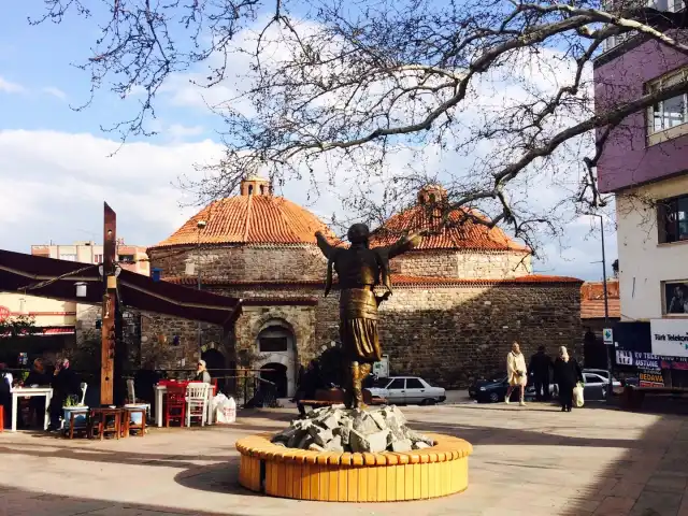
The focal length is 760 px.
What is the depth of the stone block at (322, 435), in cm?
679.3
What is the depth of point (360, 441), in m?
6.637
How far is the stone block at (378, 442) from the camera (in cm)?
669.1
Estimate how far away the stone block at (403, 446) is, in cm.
682.0
